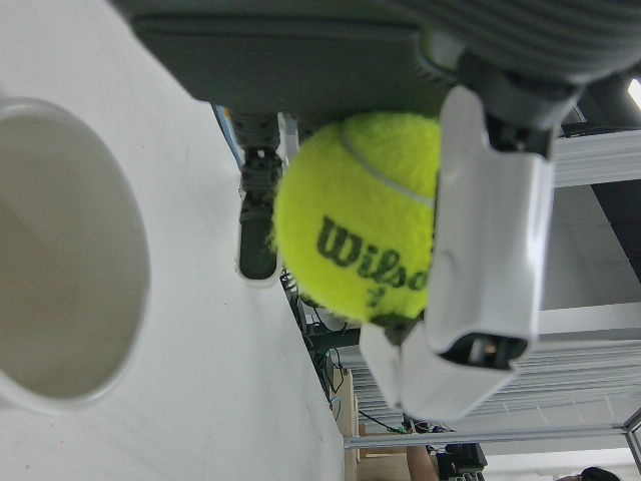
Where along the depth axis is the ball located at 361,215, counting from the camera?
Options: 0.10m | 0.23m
0.10m
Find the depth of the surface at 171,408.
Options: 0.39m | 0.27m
0.39m
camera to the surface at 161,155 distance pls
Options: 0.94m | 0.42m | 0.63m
0.42m
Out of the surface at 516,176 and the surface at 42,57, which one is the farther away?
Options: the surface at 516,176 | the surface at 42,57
the surface at 42,57
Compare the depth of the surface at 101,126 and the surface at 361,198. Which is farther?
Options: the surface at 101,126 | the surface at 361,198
the surface at 101,126
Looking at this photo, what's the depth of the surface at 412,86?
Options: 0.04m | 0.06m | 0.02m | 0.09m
0.09m
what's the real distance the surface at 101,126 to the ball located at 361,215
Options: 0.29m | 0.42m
0.29m
